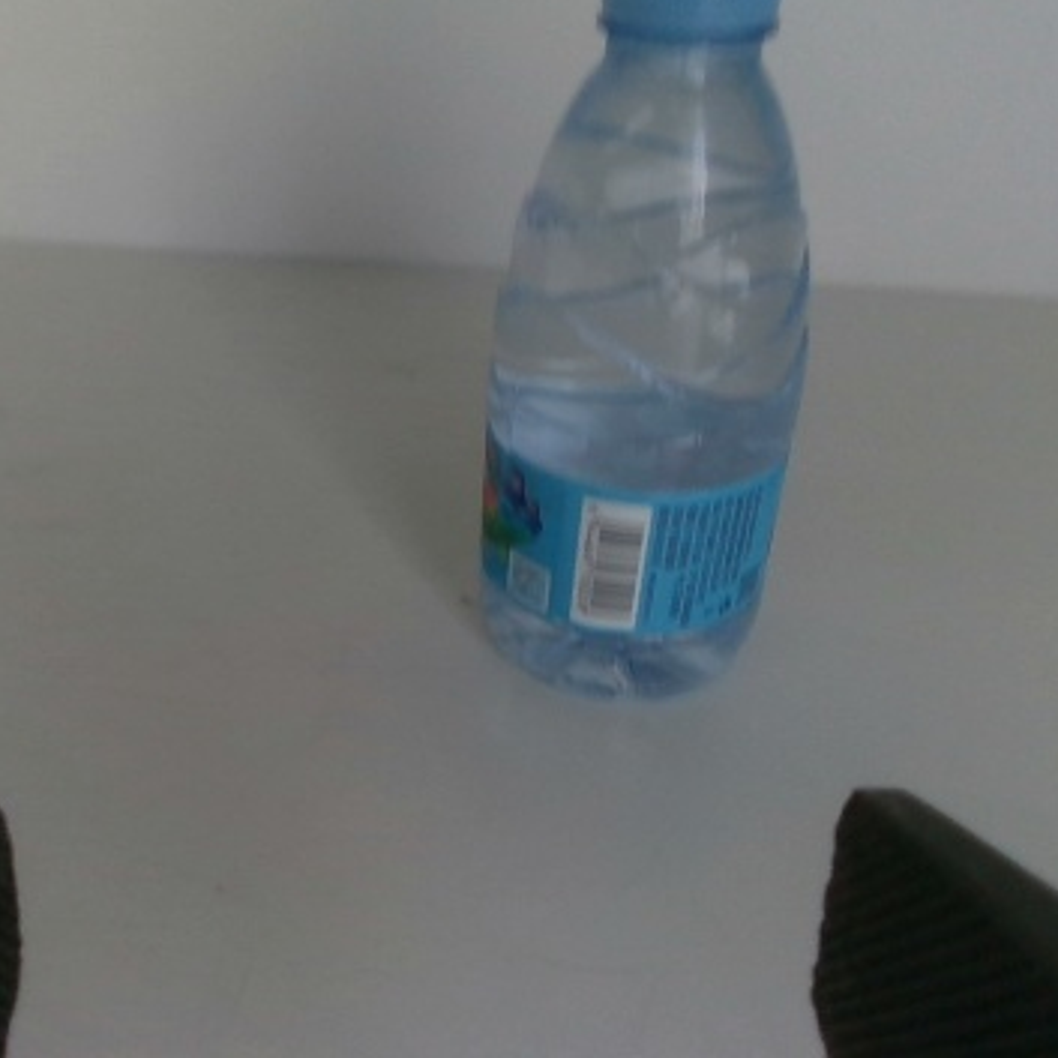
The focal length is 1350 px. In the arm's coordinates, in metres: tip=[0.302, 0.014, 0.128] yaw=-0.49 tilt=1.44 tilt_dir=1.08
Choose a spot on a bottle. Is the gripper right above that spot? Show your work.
Bottle: at (648, 370)
Going straight down, the gripper lands: below the image
Error right in the image ≈ 0.054 m
Error up in the image ≈ 0.167 m
Image right, in the arm's axes = (cos(yaw), sin(yaw)) = (cos(-0.49), sin(-0.49)) = (0.882, -0.471)
Image up, in the arm's axes = (-sin(yaw), cos(yaw)) = (0.471, 0.882)
Move = error right × image right + error up × image up = 0.054 × (0.882, -0.471) + 0.167 × (0.471, 0.882) = (0.126, 0.122) m
New position = tip + move = (0.302, 0.014) + (0.126, 0.122) = (0.428, 0.136) m
Length of the move = √(0.126² + 0.122²) = 0.175 m
Lined up (within 0.02 m)? 0.175 ≥ 0.02, so no
